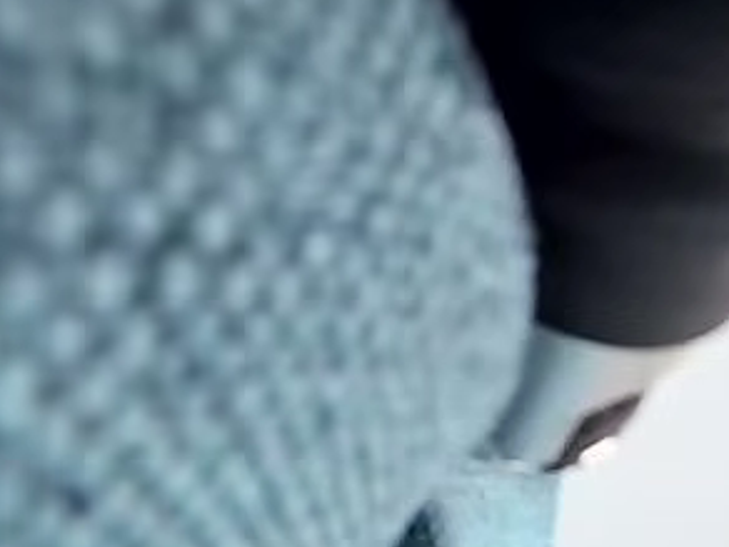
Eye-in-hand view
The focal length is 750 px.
Input: Which of pixel (685,535) and pixel (141,483) is at the greater distance from the camera?
1) pixel (141,483) 2) pixel (685,535)
Output: 2
Input: Which of pixel (420,483) and pixel (550,435) is at the greater distance from the camera?
1) pixel (420,483) 2) pixel (550,435)
Output: 2
Input: How far is pixel (528,223) from me, looking through this camera?
1) 24.0 cm 2) 13.1 cm 3) 3.8 cm 4) 7.1 cm
Output: 4
Input: Range to pixel (577,218)?
1) 3.8 cm 2) 2.1 cm 3) 7.1 cm 4) 13.1 cm
Output: 3
Input: Please report the distance between the lens and pixel (525,505).
1) 3.9 cm 2) 5.9 cm 3) 13.9 cm 4) 9.1 cm
Output: 4
Input: Quick check: how far is pixel (420,483) from pixel (141,483)?
1) 1.0 cm 2) 5.0 cm 3) 2.9 cm 4) 1.7 cm
Output: 3
Input: Please estimate how far pixel (550,435) lies from pixel (577,218).
1) 7.1 cm 2) 3.0 cm 3) 4.6 cm 4) 10.9 cm
Output: 2
